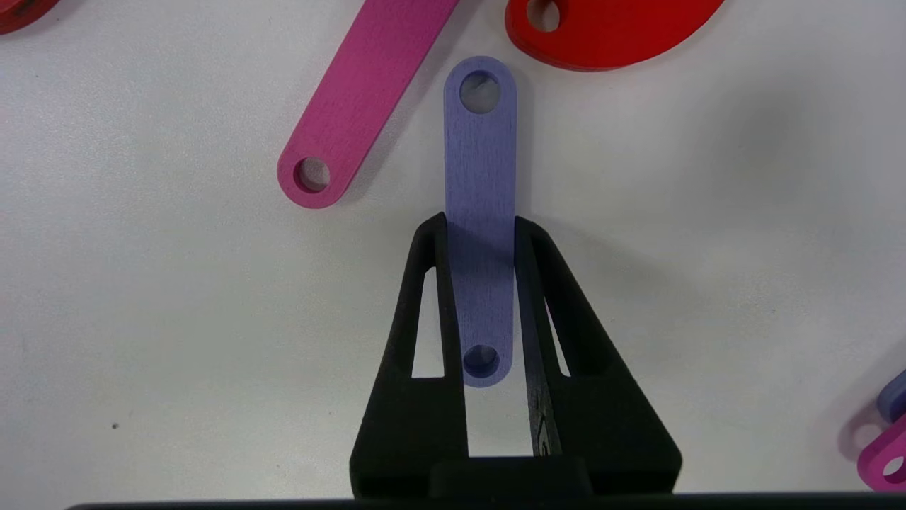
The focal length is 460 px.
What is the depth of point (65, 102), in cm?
10.0
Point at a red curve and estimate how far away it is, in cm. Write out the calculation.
Location: (609, 32)
Endpoints: (508, 35), (690, 35)
Span in the image = 690 − 508 = 182 px
True span ≈ 3.7 cm
Depth = focal length × true span / span in the image = 460 × 3.7 / 182 = 9.4 cm
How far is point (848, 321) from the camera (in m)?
0.11
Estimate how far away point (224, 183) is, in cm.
10.5
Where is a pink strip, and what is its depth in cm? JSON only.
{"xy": [361, 100], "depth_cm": 9.4}
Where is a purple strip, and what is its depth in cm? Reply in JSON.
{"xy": [480, 141], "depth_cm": 9.9}
